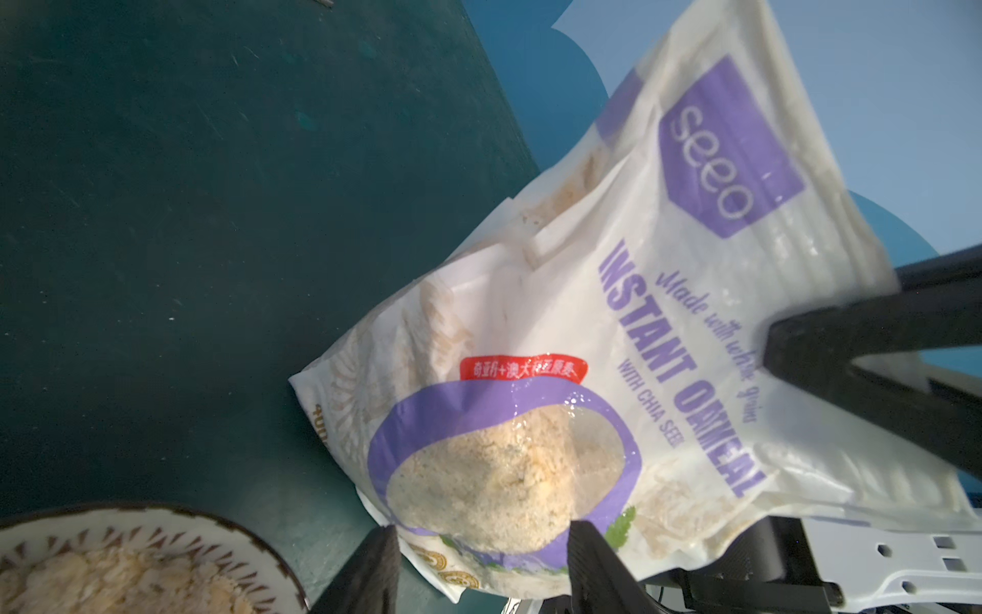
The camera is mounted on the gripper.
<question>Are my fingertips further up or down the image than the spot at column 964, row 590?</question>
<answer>up</answer>
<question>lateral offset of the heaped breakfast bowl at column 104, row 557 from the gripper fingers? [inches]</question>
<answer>4.0 in left</answer>
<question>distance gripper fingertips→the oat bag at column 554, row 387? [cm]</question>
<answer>4.1 cm</answer>
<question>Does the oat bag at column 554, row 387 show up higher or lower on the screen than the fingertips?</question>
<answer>higher</answer>
